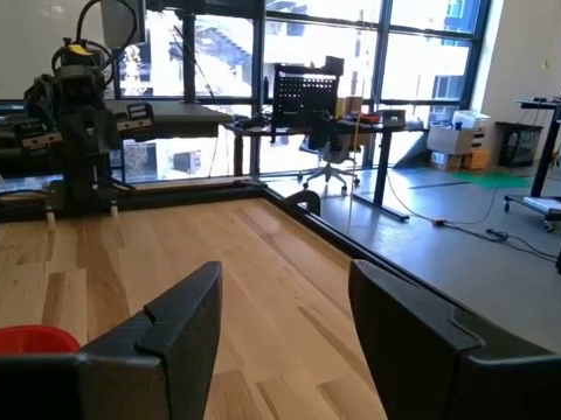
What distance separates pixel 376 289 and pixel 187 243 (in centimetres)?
52.8

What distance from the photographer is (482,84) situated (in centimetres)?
475.5

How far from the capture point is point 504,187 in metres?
4.669

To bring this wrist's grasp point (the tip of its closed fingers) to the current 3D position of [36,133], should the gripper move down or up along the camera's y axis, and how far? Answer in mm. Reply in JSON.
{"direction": "up", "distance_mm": 122}

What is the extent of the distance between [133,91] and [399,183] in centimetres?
305.5

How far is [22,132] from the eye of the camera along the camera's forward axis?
47.9 centimetres

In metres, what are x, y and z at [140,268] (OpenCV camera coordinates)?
(-0.189, 0.080, 0.501)

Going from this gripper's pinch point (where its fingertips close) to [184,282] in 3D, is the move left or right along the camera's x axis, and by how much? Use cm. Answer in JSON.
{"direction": "left", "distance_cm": 2.6}

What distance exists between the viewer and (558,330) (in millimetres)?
2048

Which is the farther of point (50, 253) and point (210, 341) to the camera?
point (50, 253)

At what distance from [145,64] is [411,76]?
10.204 feet

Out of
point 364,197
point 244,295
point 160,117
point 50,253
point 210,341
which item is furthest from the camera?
point 364,197

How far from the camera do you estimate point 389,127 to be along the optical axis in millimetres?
3080

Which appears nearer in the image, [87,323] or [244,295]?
[87,323]

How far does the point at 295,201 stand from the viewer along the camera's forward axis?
76.6cm

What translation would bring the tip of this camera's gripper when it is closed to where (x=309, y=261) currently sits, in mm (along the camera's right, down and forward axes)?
(38, 57, 449)

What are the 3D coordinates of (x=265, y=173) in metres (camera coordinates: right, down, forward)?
(-0.148, -0.363, 3.758)

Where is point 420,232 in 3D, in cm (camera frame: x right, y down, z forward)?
(115.2, 19.0, 321.7)

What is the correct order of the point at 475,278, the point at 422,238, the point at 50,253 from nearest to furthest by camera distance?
the point at 50,253
the point at 475,278
the point at 422,238

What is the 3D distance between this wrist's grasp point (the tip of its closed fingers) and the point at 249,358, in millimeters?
273

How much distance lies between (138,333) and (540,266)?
3.310 metres

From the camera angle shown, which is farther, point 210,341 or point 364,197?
point 364,197

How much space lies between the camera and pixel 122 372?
4.2 cm

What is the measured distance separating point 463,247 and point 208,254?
2.872m

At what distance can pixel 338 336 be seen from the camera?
15.54 inches

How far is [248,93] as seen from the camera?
3.725 metres

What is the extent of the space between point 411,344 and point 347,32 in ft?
14.715
